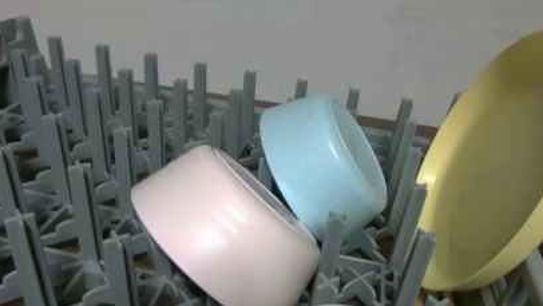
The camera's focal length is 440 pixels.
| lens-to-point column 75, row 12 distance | 0.600 m |
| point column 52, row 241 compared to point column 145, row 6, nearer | point column 52, row 241 |
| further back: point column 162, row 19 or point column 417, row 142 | point column 162, row 19 |
